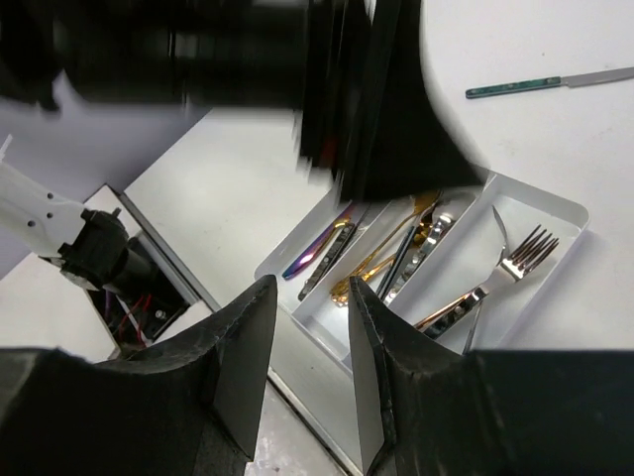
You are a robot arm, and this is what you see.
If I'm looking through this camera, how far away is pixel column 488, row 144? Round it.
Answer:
Approximately 49 centimetres.
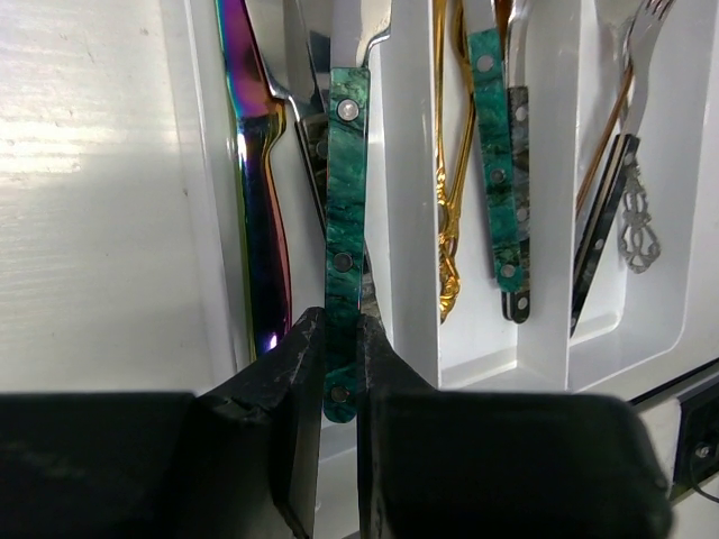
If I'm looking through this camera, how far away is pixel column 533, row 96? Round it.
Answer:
Approximately 21 centimetres.
